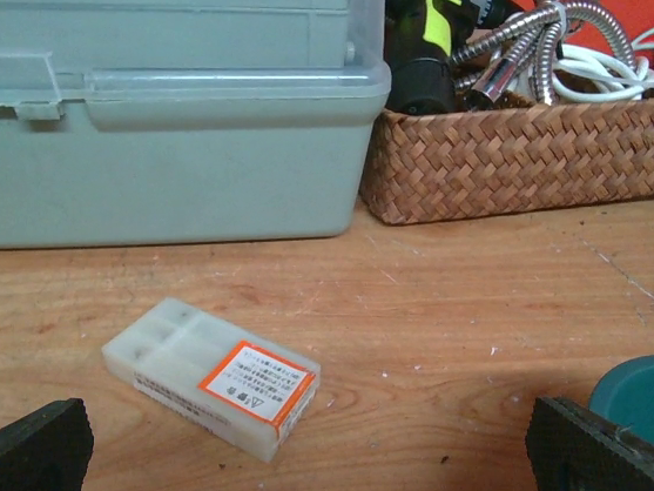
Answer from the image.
- To reach the grey bin near (145, 148), how far do I go left or right, up or down, forward or back? Answer in a sentence.
- Expressed in the hand's own frame, the displacement to the grey bin near (145, 148) is 9.6 cm to the left, 1.5 cm up and 19.3 cm forward.
- From the jaws, how far left or right is the wicker basket near (520, 160)? Answer in a sentence.
- The horizontal offset in the image from the tool tip to the wicker basket near (520, 160) is 15.1 cm to the right.
- Give the depth of the wicker basket near (520, 160) relative to the camera. Answer in a sentence.
- By my estimate, the wicker basket near (520, 160) is 32.7 cm from the camera.
